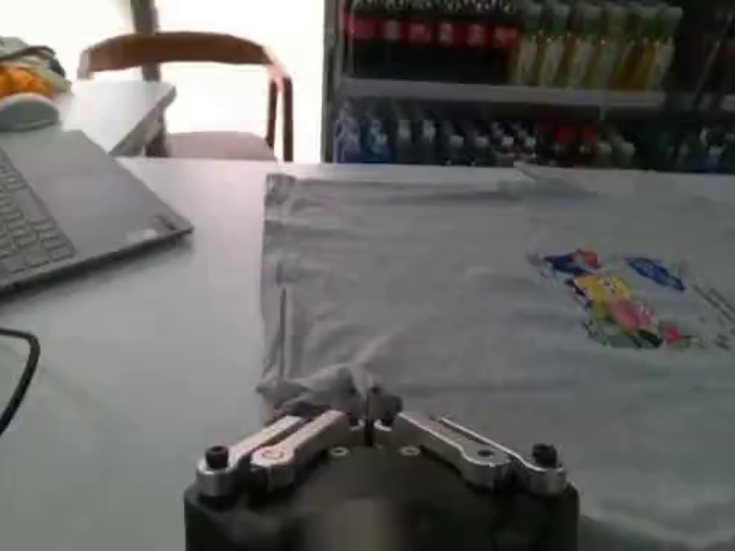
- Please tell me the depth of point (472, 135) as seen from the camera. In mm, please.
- Approximately 1451 mm
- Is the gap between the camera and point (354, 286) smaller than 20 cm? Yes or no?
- No
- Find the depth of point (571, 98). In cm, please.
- Approximately 136.2 cm
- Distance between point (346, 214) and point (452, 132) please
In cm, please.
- Approximately 101.8 cm
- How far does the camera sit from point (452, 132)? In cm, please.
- Approximately 145.1 cm
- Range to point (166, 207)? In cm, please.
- Approximately 49.2 cm
